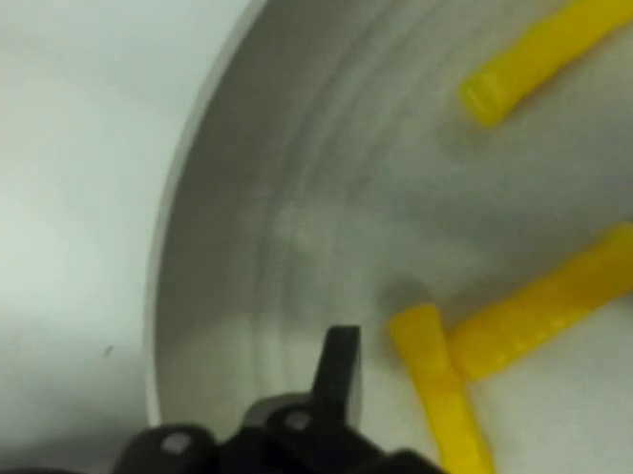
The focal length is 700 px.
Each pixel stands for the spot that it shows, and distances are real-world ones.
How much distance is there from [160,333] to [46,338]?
4.6 centimetres

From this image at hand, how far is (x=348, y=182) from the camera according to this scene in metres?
0.17

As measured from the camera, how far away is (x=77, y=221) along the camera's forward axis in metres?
0.18

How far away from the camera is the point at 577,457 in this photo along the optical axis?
0.552 feet

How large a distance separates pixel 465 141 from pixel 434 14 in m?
0.03

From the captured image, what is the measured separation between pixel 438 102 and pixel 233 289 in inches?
2.57

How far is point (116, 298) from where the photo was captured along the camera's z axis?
186 millimetres

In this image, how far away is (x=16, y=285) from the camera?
0.19 metres

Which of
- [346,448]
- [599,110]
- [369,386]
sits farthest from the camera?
[369,386]

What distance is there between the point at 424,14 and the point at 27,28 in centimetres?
9.3

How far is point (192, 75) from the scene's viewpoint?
172 mm

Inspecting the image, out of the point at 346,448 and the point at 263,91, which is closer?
the point at 346,448

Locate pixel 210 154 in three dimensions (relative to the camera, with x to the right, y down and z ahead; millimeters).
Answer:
(-23, -18, 161)

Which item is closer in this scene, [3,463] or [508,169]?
[508,169]

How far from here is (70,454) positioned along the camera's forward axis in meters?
0.20

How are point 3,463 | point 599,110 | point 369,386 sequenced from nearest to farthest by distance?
point 599,110, point 369,386, point 3,463

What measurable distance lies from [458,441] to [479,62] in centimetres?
9.1

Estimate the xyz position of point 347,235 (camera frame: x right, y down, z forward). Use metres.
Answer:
(0.008, 0.000, 0.169)

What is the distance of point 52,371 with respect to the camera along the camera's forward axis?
7.60 inches

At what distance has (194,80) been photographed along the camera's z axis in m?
0.17

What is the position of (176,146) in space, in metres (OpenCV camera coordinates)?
(-0.033, -0.022, 0.176)

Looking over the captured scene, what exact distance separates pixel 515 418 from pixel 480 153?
0.219 feet
